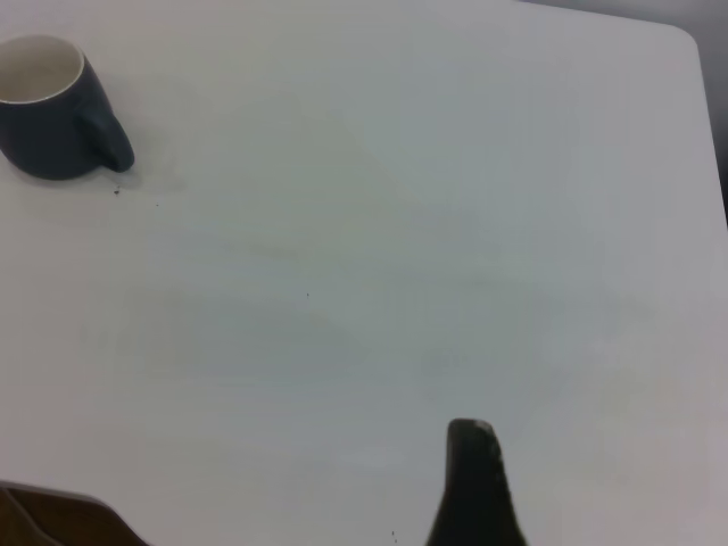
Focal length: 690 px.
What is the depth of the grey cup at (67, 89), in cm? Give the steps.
Real span: about 10.8 cm
Edge pixels: (67, 41), (67, 179)
Span in the image = 179 - 41 = 138 px
Depth = focal length * real span / span in the image = 690 * 10.8 / 138 = 54.0 cm
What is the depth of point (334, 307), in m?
0.533
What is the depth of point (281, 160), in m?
0.606
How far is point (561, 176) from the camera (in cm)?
61.4
